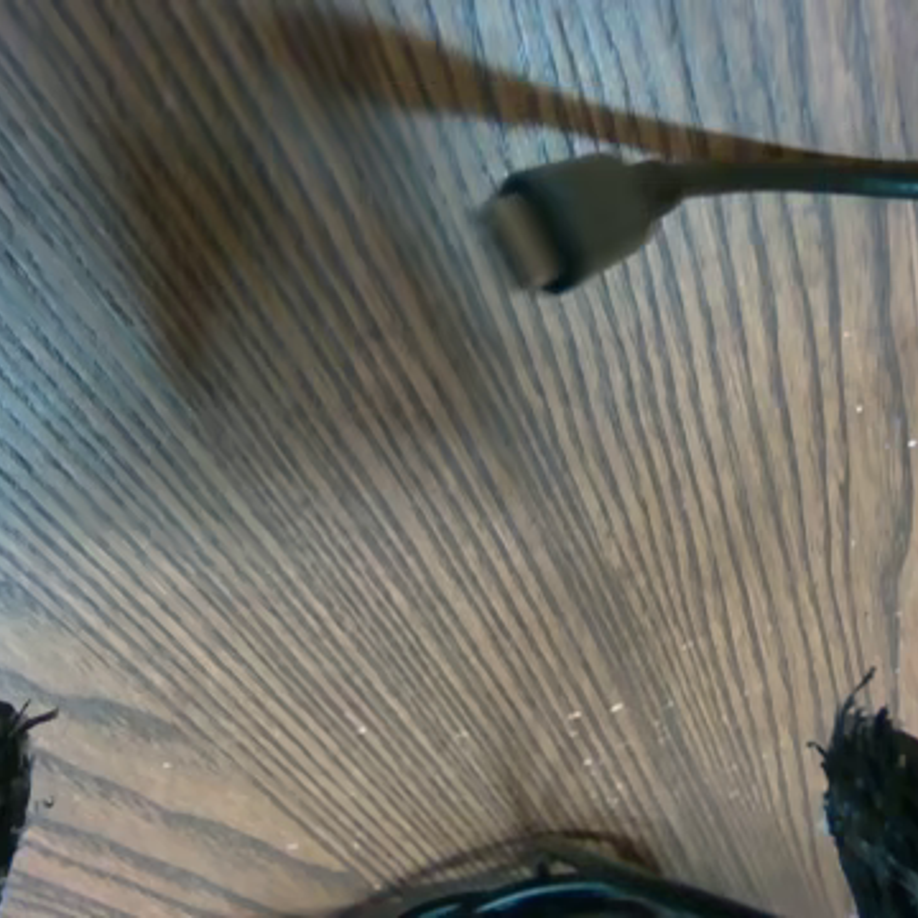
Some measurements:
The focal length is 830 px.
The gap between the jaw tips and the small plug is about 0.08m.
